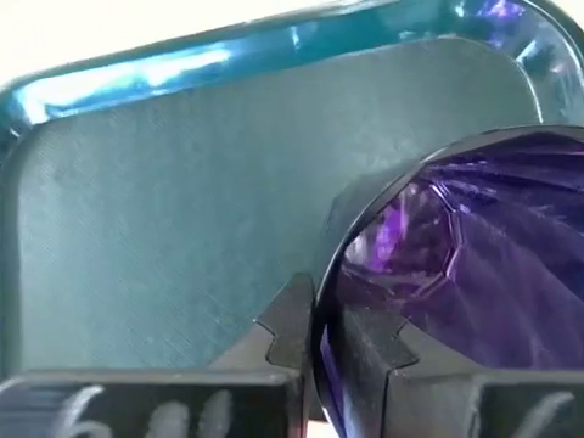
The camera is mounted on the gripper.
### Along the viewing direction, how far away is the tray floor at (163, 208)? Roughly is fine.
21 centimeters

### If I'm looking through this camera, how far away is the cup at (503, 254)? Roughly is fine.
13 centimeters

### What distance separates the spot at (376, 28) from the camera? Roughly is fine.
21 centimeters

